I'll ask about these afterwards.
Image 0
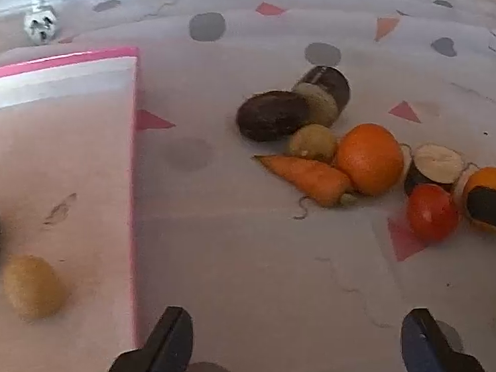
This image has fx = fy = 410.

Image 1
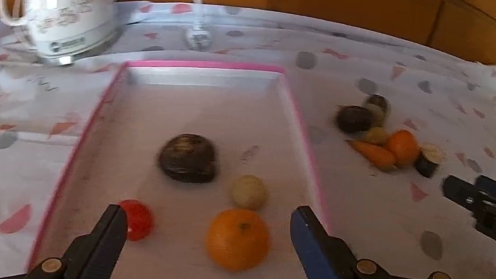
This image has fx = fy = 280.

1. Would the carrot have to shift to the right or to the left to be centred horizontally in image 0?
left
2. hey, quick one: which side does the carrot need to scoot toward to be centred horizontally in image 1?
left
